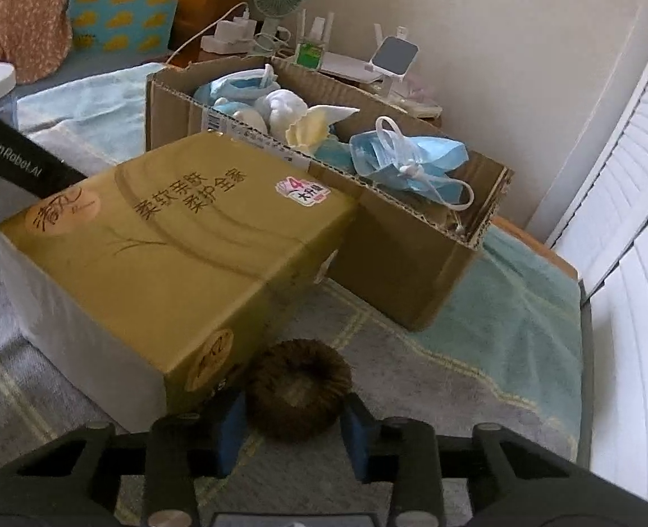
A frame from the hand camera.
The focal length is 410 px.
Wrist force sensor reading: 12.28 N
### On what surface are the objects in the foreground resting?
They are resting on a grey and blue-green cloth with yellowish stripes.

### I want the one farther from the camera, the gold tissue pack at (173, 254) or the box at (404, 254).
box

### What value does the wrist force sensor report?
12.28 N

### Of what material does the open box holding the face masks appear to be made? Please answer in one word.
Cardboard

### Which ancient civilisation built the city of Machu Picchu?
The Inca civilisation

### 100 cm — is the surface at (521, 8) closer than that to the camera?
Yes

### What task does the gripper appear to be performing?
Grasping a brown, ring-shaped fuzzy item

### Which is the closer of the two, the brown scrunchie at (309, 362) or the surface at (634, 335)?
brown scrunchie at (309, 362)

